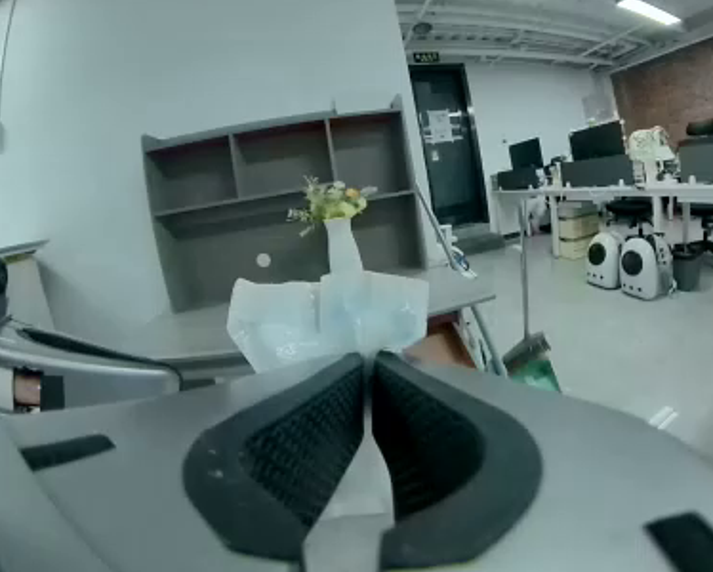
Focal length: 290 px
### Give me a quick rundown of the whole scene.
It's an office-like room seen past a pair of dark gripper fingers, with a pale, sheet-like item right in front of them. Behind that is a grey desk with a shelf unit and flowers in a white vase. Off to the right there are workstations with monitors, a dark door and a brick wall.

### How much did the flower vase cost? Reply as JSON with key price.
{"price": "can't tell from the photo"}

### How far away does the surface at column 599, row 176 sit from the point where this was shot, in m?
about 1.895 m

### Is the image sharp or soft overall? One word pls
Soft

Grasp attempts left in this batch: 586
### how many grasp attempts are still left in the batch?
There are 586 grasp attempts left in the batch.

